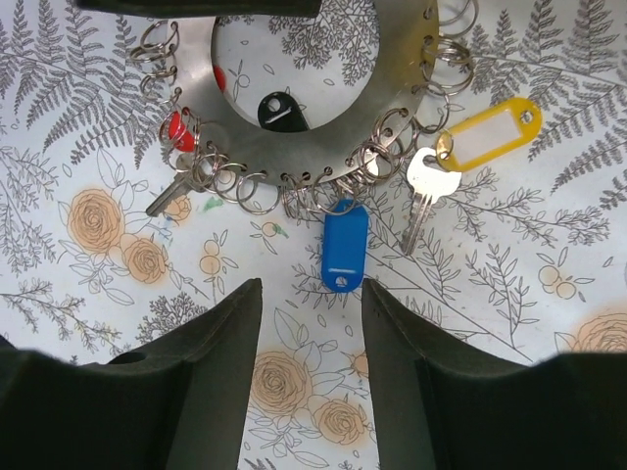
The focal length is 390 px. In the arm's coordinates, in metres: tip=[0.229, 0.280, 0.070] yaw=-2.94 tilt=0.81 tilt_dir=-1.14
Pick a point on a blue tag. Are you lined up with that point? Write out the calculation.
Blue tag: at (345, 244)
Spot straight below the gripper: (333, 268)
Gap right in the image: about 0.006 m
Gap up in the image: about 0.013 m
Image right, in the arm's axes = (cos(yaw), sin(yaw)) = (cos(-2.94), sin(-2.94)) = (-0.980, -0.200)
Image up, in the arm's axes = (-sin(yaw), cos(yaw)) = (0.200, -0.980)
Move = gap right * image right + gap up * image up = 0.006 * (-0.980, -0.200) + 0.013 * (0.200, -0.980) = (-0.003, -0.014) m
Target = tip + move = (0.229, 0.280) + (-0.003, -0.014) = (0.226, 0.266) m
Distance to move = sqrt((-0.003)^2 + (-0.014)^2) = 0.014 m
Lined up (within 0.02 m)? 0.014 < 0.02, so yes
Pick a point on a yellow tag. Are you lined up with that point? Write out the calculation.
Yellow tag: at (510, 124)
Spot straight below the gripper: (333, 268)
Gap right in the image: about 0.083 m
Gap up in the image: about 0.070 m
Image right, in the arm's axes = (cos(yaw), sin(yaw)) = (cos(-2.94), sin(-2.94)) = (-0.980, -0.200)
Image up, in the arm's axes = (-sin(yaw), cos(yaw)) = (0.200, -0.980)
Move = gap right * image right + gap up * image up = 0.083 * (-0.980, -0.200) + 0.070 * (0.200, -0.980) = (-0.067, -0.085) m
Target = tip + move = (0.229, 0.280) + (-0.067, -0.085) = (0.162, 0.195) m
Distance to move = sqrt((-0.067)^2 + (-0.085)^2) = 0.108 m
Lined up (within 0.02 m)? 0.108 >= 0.02, so no
